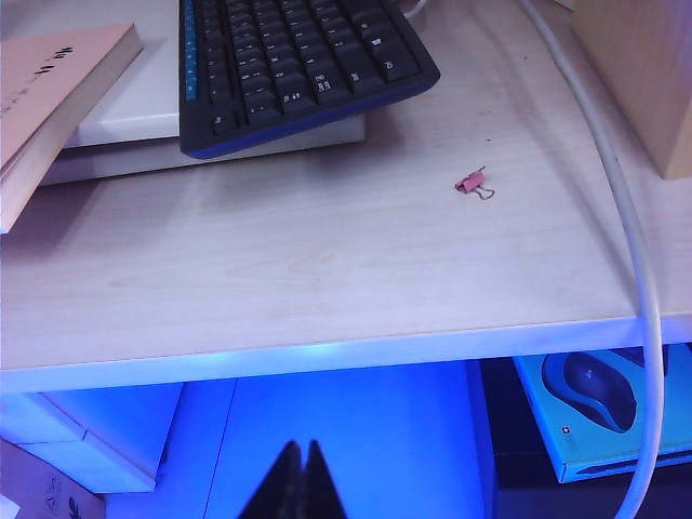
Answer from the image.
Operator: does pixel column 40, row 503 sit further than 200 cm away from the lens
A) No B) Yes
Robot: A
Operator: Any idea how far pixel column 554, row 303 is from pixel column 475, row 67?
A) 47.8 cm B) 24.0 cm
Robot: B
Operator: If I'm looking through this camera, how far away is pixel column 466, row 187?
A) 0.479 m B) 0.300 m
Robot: B
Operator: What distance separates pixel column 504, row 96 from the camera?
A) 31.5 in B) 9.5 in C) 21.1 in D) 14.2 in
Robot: D
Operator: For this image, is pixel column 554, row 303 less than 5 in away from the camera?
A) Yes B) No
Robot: B
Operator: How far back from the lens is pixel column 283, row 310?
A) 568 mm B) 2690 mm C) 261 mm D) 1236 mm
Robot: C
